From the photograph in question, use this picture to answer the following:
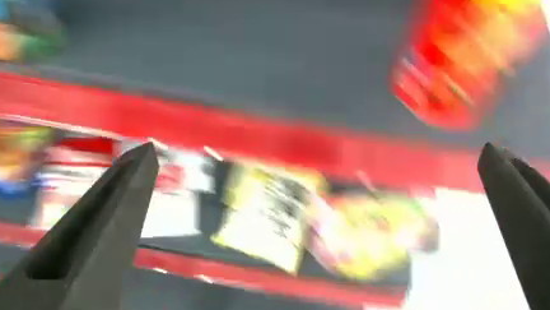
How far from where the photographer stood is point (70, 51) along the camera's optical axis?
1.132ft

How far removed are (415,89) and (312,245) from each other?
413 mm

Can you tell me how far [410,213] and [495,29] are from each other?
34.6 cm

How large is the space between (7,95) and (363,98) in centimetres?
28.1

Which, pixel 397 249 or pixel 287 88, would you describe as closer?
pixel 287 88

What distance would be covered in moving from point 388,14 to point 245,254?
1.479ft

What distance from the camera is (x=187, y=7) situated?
1.260ft

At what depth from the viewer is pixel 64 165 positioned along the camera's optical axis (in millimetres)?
721

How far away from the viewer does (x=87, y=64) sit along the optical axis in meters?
0.338

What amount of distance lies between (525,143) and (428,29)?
130mm

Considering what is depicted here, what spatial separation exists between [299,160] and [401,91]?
0.097 metres

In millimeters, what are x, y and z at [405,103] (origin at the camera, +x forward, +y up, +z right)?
(331, 40, 104)

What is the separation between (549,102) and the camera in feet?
1.131

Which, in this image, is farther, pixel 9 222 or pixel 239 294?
pixel 239 294

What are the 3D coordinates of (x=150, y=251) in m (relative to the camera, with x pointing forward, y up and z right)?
(0.699, -0.164, -0.208)

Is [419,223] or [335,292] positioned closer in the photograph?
[419,223]

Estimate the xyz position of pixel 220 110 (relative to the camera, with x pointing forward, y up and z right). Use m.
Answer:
(0.318, 0.033, -0.040)

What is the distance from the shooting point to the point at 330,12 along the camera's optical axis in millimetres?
390

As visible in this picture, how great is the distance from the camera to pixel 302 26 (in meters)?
0.378

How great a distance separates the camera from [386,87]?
1.125ft

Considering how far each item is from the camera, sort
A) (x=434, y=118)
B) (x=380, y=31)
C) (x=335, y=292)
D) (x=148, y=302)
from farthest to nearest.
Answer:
(x=148, y=302)
(x=335, y=292)
(x=380, y=31)
(x=434, y=118)

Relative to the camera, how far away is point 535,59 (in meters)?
0.370

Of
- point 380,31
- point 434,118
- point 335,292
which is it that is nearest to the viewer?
point 434,118
